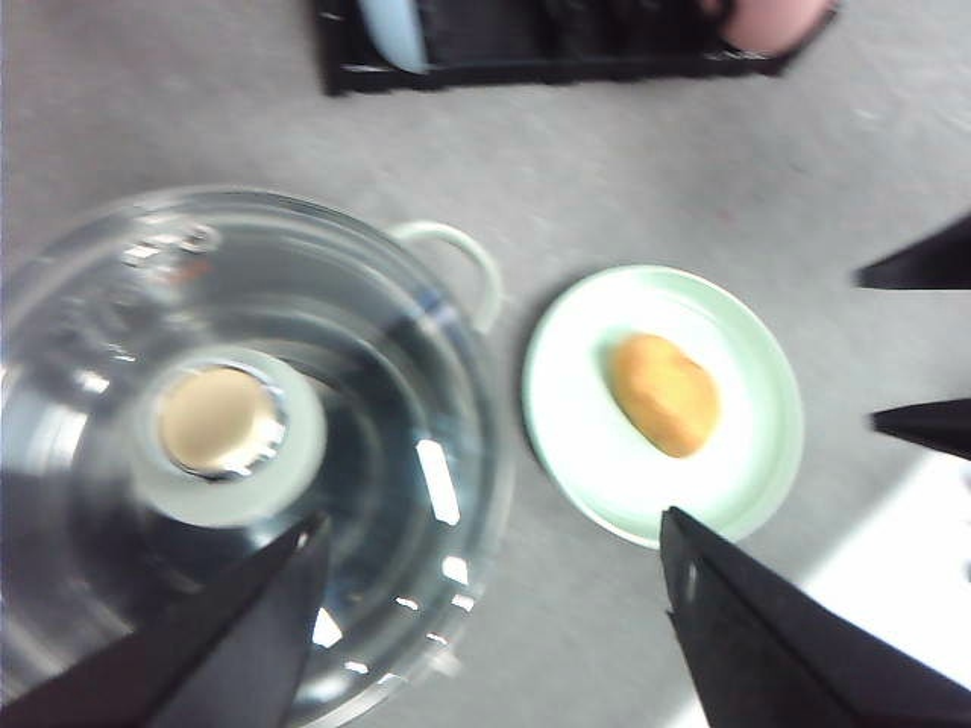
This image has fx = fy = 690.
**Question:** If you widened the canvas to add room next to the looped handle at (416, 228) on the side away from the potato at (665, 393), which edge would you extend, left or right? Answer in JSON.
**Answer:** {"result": "left"}

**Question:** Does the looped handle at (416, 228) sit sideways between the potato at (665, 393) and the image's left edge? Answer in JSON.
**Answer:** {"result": "yes"}

